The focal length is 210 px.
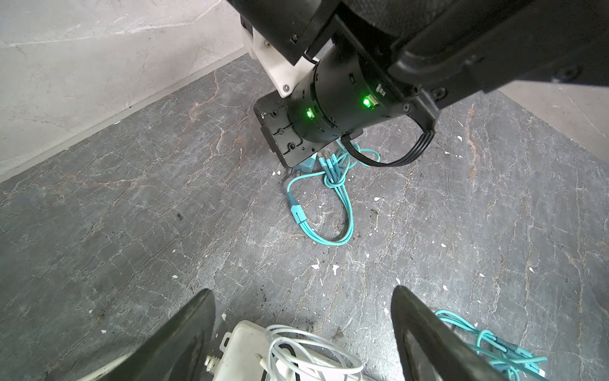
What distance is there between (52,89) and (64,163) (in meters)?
0.085

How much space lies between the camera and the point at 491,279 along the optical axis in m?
0.281

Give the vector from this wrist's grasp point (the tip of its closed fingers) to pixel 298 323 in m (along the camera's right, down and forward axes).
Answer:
(-0.006, 0.097, 0.140)

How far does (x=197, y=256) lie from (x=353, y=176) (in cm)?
22.7

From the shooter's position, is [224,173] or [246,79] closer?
[224,173]

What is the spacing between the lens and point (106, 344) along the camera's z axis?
207 millimetres

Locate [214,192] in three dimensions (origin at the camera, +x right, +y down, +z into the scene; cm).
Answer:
(-12.0, 1.6, 28.2)

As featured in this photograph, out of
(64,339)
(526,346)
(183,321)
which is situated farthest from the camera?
(526,346)

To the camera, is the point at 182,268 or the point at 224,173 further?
the point at 224,173

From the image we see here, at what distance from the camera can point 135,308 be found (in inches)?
8.73

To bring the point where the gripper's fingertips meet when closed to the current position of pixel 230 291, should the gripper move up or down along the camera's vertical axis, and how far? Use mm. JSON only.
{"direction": "down", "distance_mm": 66}

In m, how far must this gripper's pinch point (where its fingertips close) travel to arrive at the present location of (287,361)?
0.085

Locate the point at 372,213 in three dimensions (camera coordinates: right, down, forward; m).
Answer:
(0.095, 0.044, 0.299)

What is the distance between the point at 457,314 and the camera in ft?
0.849

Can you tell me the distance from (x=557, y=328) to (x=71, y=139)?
0.673m

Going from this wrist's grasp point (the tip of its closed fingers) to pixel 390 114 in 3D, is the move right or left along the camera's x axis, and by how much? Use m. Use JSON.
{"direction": "right", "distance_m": 0.052}

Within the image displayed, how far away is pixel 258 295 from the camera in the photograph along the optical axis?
0.241 m

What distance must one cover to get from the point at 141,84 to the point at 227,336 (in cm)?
35.3

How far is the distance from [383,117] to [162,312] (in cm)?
27.3

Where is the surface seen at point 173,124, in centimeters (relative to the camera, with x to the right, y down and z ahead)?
(-19.6, -7.6, 31.6)

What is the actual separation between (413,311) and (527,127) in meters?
0.534

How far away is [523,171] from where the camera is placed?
365 mm

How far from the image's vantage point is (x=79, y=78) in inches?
10.74

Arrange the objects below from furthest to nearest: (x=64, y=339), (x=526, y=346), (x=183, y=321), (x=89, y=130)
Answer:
(x=89, y=130)
(x=526, y=346)
(x=64, y=339)
(x=183, y=321)

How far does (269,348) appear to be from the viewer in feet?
0.514

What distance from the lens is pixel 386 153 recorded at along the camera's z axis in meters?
0.345
